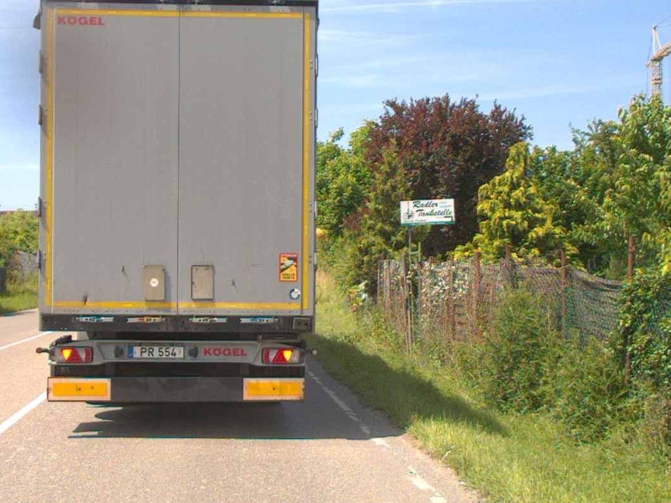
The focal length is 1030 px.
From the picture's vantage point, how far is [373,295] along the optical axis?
83.5 feet

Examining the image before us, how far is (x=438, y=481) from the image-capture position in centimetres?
779

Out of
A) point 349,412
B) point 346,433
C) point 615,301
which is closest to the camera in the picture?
point 346,433

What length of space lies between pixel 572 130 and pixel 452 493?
32203mm

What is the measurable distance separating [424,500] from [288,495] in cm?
93

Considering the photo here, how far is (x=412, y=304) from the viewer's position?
19.5 metres

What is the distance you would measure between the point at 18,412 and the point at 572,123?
30060 mm

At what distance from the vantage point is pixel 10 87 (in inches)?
350

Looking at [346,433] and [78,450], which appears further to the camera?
[346,433]

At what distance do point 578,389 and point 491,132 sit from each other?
26.4 m

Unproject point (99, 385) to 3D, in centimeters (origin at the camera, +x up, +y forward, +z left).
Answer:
(-117, 922, 215)

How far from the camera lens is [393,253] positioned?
2422 cm

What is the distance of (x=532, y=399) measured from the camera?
11.5 meters

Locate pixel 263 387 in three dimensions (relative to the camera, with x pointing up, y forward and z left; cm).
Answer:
(-119, 943, 66)

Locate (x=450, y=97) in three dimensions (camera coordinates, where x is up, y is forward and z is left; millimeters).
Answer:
(4856, 34798, -3785)

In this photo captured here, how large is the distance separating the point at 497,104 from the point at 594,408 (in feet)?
91.1

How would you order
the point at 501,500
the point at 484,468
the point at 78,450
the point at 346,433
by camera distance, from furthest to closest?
1. the point at 346,433
2. the point at 78,450
3. the point at 484,468
4. the point at 501,500

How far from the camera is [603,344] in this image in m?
9.96

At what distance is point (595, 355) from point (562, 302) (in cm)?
178

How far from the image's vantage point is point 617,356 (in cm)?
1002

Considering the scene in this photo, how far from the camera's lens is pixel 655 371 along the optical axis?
30.8 ft

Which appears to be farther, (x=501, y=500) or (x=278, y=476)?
(x=278, y=476)
